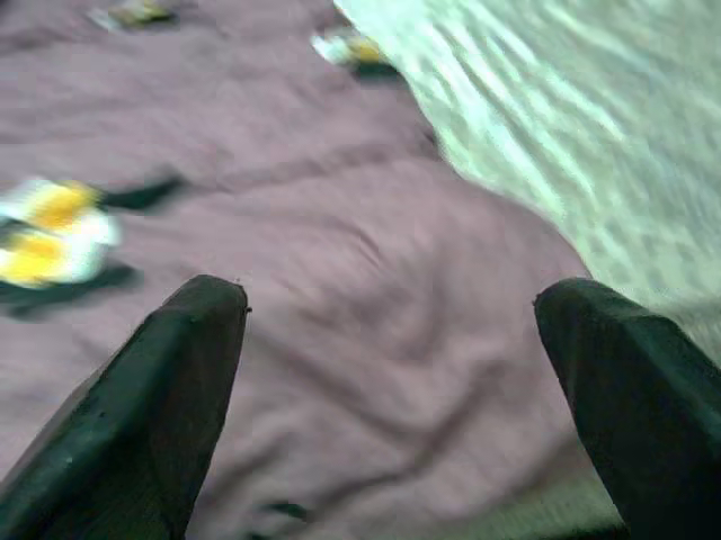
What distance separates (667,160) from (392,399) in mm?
223

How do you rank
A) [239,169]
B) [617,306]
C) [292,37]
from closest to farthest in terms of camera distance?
[617,306] < [239,169] < [292,37]

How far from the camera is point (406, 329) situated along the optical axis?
0.199 m

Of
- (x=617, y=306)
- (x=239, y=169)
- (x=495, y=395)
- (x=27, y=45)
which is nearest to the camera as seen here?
(x=617, y=306)

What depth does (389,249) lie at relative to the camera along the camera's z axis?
227mm

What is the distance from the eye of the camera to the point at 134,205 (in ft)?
0.813

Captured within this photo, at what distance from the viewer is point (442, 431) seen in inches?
7.62

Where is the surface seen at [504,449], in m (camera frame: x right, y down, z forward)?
(0.063, 0.081, 0.201)

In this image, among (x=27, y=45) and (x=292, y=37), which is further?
(x=27, y=45)

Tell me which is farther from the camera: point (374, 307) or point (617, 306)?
point (374, 307)

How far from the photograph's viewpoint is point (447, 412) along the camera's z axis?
191 millimetres

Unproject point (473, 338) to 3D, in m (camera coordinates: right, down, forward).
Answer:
(0.048, 0.031, 0.195)

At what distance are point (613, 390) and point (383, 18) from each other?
0.487 m

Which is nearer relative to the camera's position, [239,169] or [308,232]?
[308,232]

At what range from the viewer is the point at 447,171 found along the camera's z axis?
27.5cm

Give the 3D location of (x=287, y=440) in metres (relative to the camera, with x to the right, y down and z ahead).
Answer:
(-0.029, 0.070, 0.183)

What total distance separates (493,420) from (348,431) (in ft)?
0.204

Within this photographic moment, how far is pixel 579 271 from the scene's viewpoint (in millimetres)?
222

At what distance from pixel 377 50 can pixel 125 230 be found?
0.289 metres

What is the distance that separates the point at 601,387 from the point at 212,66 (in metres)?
0.367

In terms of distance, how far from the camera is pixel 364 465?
0.194 meters

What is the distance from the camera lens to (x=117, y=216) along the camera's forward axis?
0.243 metres

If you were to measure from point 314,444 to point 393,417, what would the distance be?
3.4cm
